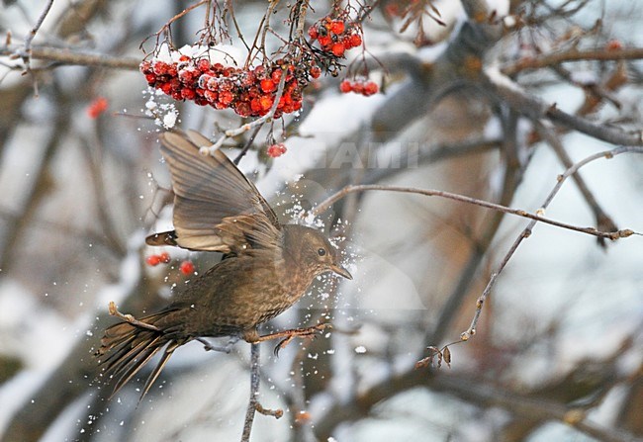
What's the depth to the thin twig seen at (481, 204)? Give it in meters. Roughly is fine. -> 0.90 meters
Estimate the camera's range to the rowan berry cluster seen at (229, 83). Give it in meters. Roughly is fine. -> 0.88 meters
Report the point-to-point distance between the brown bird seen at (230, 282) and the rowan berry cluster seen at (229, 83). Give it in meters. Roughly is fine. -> 0.18 meters
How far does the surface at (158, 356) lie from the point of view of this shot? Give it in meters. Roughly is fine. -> 0.97 meters
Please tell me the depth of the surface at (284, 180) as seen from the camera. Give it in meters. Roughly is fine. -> 1.00 meters
